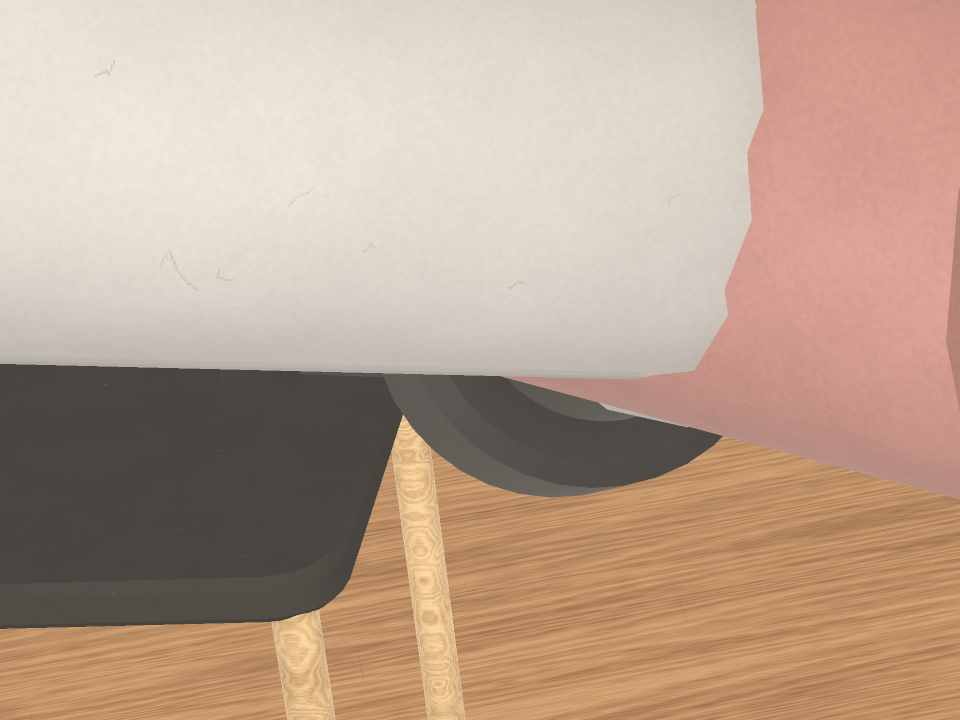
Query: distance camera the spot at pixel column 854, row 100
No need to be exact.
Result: 29 cm
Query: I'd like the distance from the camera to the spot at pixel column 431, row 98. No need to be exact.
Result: 28 cm
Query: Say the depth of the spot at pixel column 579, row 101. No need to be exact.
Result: 29 cm
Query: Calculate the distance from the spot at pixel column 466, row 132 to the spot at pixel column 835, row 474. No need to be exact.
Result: 228 cm
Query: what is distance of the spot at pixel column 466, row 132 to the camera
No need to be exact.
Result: 29 cm
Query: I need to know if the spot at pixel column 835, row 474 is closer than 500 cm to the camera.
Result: yes
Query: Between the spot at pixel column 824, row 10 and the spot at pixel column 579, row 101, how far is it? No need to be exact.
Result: 3 cm
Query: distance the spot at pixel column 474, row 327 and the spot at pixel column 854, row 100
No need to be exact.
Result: 5 cm
